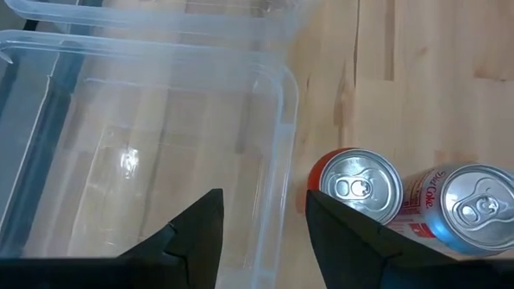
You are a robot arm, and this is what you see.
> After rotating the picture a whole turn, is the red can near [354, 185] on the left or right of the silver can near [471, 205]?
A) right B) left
B
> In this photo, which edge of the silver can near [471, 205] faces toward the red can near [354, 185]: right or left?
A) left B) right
A
